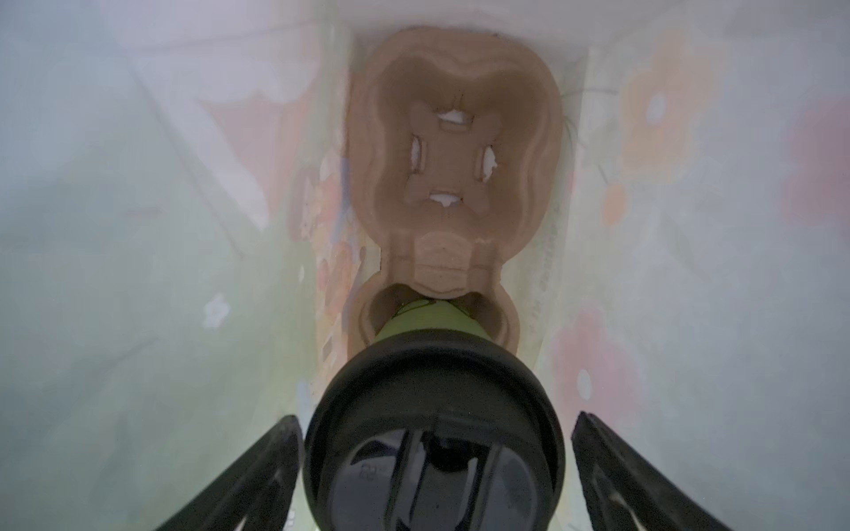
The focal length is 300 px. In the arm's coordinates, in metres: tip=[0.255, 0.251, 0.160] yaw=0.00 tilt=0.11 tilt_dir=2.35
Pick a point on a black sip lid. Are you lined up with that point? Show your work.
Black sip lid: at (435, 441)
Where the gripper would land: (433, 432)
Error right in the picture ~ 0.001 m
Error up in the picture ~ 0.009 m, after correcting for the viewing angle (in raw pixels, the point is below the landing spot)
Picture right, in the arm's axes = (cos(yaw), sin(yaw)) = (cos(0.00), sin(0.00)) = (1.000, 0.000)
Picture up, in the arm's axes = (-sin(yaw), cos(yaw)) = (0.000, 1.000)
Move = error right * picture right + error up * picture up = 0.001 * (1.000, 0.000) + 0.009 * (0.000, 1.000) = (0.001, 0.009) m
Goal = tip + move = (0.255, 0.251) + (0.001, 0.009) = (0.256, 0.260) m
Length of the move = sqrt(0.001**2 + 0.009**2) = 0.009 m
Lined up (within 0.02 m)? 0.009 < 0.02, so yes
